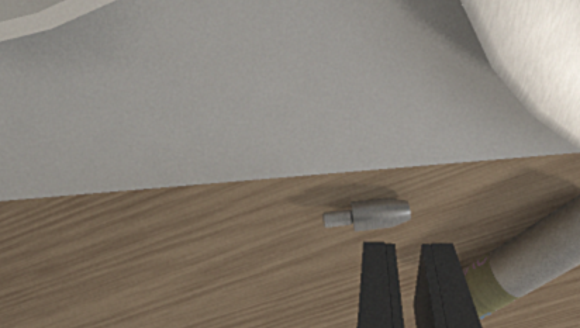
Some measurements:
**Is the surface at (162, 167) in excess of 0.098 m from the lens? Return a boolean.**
True

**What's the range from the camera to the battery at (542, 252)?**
0.203 m.

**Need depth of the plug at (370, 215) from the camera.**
0.190 m.

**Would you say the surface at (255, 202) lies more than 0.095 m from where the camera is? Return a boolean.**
True

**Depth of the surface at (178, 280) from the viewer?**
0.236 m.

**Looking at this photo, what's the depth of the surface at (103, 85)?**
0.149 m.

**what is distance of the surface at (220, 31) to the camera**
0.136 m.

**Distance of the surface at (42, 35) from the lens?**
0.136 m.

